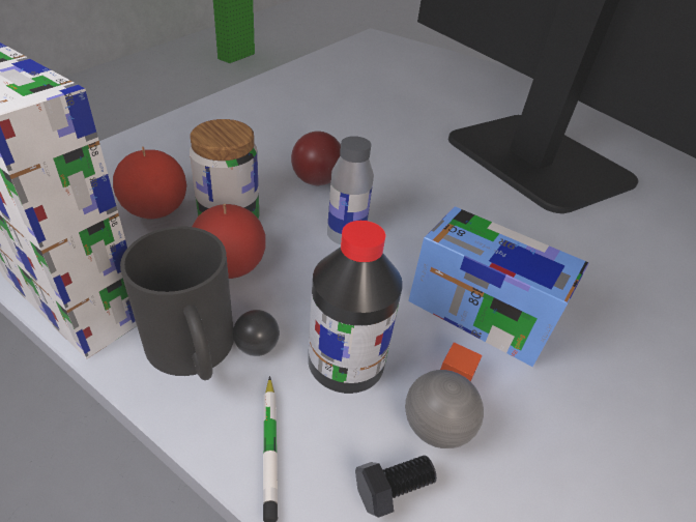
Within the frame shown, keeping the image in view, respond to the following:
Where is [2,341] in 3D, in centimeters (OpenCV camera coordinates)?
(-96.0, 22.4, 133.6)

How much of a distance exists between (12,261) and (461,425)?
385 millimetres

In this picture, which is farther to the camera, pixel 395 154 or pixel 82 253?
pixel 395 154

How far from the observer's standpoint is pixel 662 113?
57.2 centimetres

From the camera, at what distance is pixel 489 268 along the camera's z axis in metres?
0.426

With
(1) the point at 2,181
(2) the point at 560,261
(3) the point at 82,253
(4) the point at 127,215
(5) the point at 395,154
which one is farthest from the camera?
(5) the point at 395,154

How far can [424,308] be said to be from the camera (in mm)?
494

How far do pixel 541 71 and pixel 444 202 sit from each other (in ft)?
0.673

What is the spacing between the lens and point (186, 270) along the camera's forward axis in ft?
1.428

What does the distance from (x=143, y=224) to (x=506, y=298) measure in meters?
0.391

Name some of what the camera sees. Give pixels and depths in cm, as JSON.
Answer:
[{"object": "box", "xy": [494, 283], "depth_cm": 43.1}, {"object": "mug", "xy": [170, 312], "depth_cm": 36.0}, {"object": "bottle", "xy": [350, 186], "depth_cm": 50.8}, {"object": "pen", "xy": [269, 456], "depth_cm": 35.9}]

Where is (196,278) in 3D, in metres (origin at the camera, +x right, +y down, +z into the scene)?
(-0.136, 0.015, 0.441)

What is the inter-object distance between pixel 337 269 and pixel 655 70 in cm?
45.0

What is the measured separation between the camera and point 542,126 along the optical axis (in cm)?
67.4

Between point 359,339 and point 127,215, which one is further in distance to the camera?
point 127,215

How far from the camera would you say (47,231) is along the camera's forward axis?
330 mm

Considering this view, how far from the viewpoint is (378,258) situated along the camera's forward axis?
35.4 centimetres

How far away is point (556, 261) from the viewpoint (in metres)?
0.439
